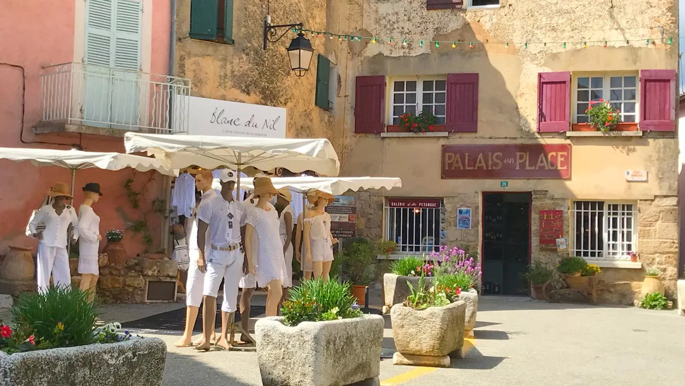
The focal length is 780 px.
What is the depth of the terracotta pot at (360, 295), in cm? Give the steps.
Opposite edges: (359, 284), (359, 305)
True span ≈ 31.8 cm
Span in the image = 305 − 284 = 21 px
Distance = focal length × true span / span in the image = 780 × 31.8 / 21 = 1181.1 cm
